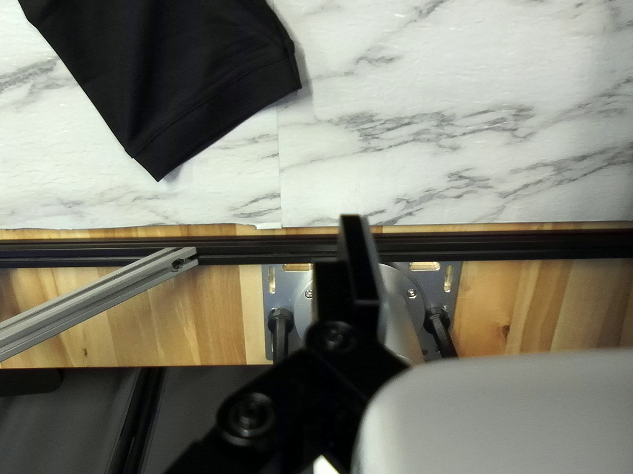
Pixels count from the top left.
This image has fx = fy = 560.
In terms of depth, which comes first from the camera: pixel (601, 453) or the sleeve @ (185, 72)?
Pixel (601, 453)

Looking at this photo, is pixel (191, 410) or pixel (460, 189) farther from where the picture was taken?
Pixel (191, 410)

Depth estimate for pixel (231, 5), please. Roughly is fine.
Roughly 16 inches

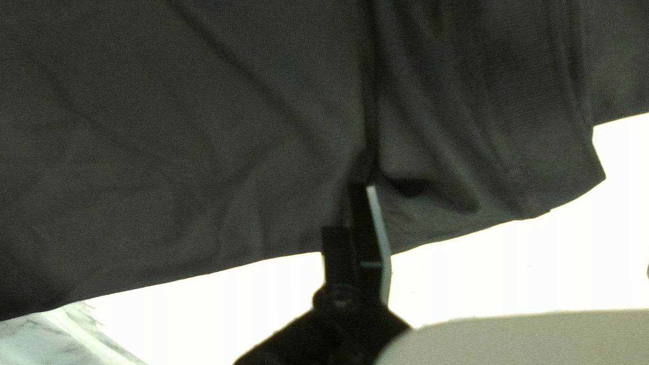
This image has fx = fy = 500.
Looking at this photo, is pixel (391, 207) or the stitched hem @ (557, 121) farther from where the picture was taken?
Pixel (391, 207)

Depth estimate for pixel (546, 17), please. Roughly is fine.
Roughly 8 inches

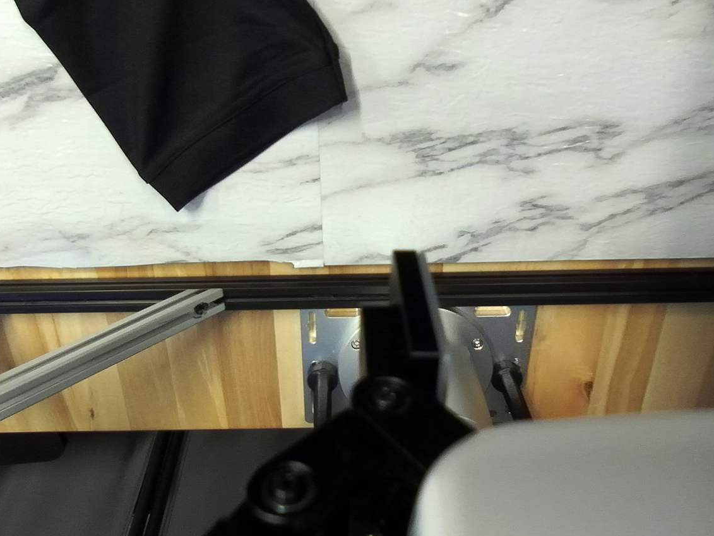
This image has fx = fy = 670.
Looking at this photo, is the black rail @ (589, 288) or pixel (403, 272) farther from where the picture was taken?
The black rail @ (589, 288)

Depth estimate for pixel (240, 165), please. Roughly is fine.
Roughly 18 inches

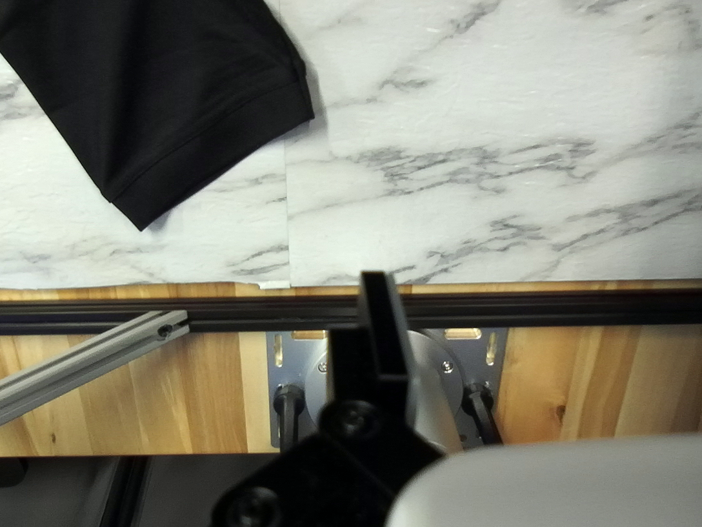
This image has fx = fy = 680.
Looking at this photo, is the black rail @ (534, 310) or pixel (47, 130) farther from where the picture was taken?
The black rail @ (534, 310)

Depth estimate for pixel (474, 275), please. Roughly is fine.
Roughly 20 inches

